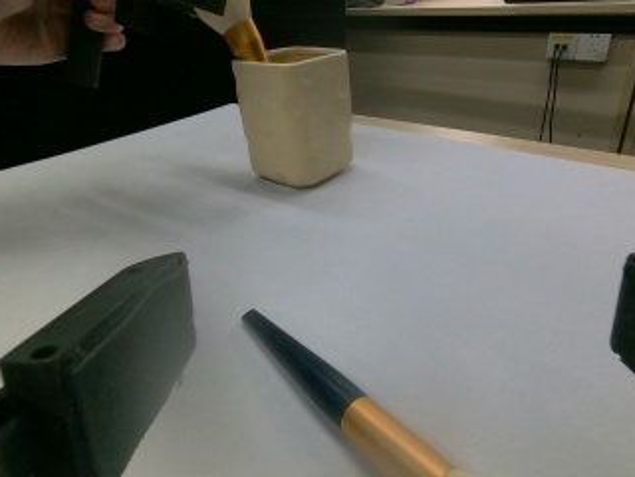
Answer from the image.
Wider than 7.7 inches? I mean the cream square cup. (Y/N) N
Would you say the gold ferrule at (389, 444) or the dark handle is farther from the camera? the dark handle
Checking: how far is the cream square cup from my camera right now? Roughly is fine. approx. 14 inches
